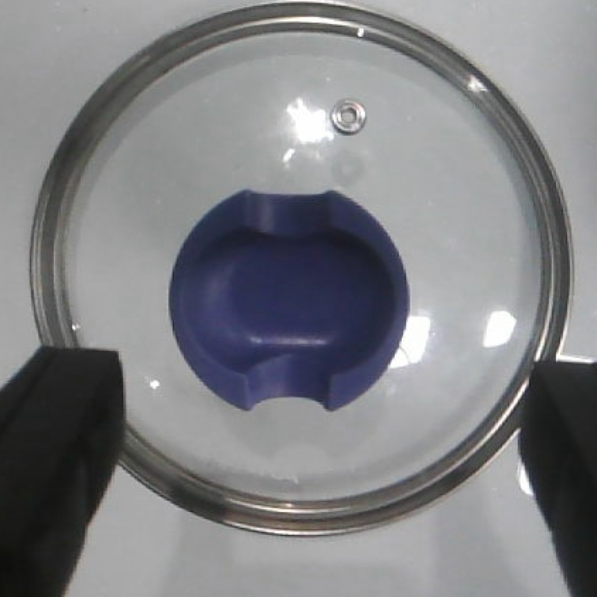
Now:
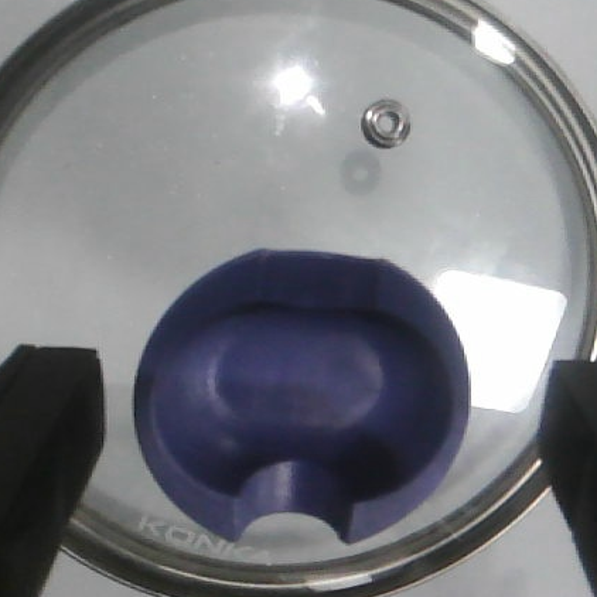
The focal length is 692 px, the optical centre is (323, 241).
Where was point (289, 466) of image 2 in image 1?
[284, 358]
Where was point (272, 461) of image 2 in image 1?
[272, 355]
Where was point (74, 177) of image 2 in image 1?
[140, 186]
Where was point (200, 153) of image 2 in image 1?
[227, 161]
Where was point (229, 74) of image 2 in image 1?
[245, 102]
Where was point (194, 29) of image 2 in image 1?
[219, 73]
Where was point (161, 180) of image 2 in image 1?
[201, 183]
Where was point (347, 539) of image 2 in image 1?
[329, 407]
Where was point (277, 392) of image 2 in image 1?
[273, 304]
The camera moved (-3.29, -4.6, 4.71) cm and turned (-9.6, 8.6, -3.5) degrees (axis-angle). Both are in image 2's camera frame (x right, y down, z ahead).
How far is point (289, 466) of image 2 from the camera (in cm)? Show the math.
Same point in image 1: (284, 358)
Lens distortion: small
Corrected for the turn = (284, 358) rotated by (9.6, -8.6, 3.5) degrees = (176, 236)
Disparity in y = 236 - 466 = -230 px
Pixels from centre = 236 - 241 = -5 px
Depth = (focal length * move down - pixels from centre * move ahead) / disparity = (692 * (-4.6) - (-5) * 4.71) / (-230) = (-3183.2 - (-23.55)) / (-230) = -3159.65 / (-230) = 13.7 cm
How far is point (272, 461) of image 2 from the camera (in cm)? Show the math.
Same point in image 1: (272, 355)
Lens distortion: small
Corrected for the turn = (272, 355) rotated by (9.6, -8.6, 3.5) degrees = (163, 233)
Disparity in y = 233 - 461 = -228 px
Pixels from centre = 233 - 241 = -8 px
Depth = (focal length * move down - pixels from centre * move ahead) / disparity = (692 * (-4.6) - (-8) * 4.71) / (-228) = (-3183.2 - (-37.68)) / (-228) = -3145.52 / (-228) = 13.8 cm
